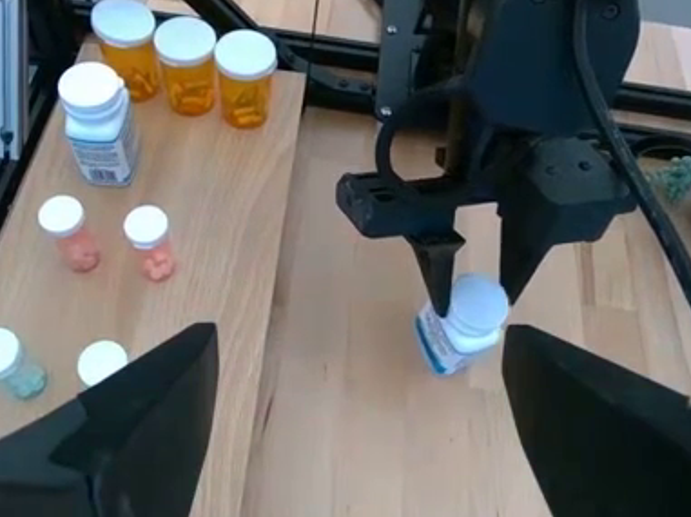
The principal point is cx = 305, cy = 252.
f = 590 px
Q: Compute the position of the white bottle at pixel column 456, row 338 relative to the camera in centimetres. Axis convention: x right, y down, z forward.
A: (9.9, 6.1, 37.9)
